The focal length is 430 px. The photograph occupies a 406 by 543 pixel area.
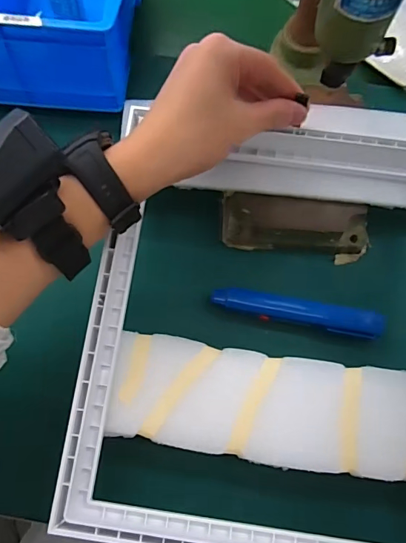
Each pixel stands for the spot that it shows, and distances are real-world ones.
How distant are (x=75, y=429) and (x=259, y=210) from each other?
23.3 centimetres

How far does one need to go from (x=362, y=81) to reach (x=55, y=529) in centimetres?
48.8

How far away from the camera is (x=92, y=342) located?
1.005 ft

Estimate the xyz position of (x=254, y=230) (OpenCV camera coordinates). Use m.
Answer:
(0.044, -0.031, 0.386)

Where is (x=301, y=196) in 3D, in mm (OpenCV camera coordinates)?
(83, -58, 383)

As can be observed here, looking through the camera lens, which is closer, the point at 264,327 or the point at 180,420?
the point at 180,420

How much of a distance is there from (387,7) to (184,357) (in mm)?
244

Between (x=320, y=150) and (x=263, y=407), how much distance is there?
211mm

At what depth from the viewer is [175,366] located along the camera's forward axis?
13.03 inches

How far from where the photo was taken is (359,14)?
254 millimetres

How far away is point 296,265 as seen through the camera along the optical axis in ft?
1.32

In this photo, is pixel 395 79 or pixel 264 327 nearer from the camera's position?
pixel 264 327

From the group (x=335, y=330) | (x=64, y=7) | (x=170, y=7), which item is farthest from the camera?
(x=170, y=7)

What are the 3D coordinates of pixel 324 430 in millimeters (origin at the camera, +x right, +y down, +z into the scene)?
(91, 121, 312)

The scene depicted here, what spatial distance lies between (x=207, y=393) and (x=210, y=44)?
0.24 meters

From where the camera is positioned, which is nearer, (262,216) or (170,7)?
(262,216)

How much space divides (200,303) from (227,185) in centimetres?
10.3

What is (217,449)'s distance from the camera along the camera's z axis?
0.31 m

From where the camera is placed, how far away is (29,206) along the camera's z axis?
0.817 feet

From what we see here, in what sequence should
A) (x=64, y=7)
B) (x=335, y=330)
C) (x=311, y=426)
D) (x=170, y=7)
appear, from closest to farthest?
(x=311, y=426)
(x=335, y=330)
(x=64, y=7)
(x=170, y=7)

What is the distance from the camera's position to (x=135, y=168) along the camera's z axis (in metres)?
0.28

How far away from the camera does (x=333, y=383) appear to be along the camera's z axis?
0.32m

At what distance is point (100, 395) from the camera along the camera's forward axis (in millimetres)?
313
